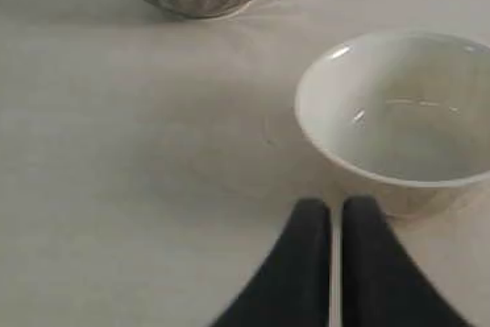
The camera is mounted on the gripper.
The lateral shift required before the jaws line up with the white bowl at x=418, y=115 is 52 mm right.
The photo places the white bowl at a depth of 408 mm.
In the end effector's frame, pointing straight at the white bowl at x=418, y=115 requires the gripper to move down.
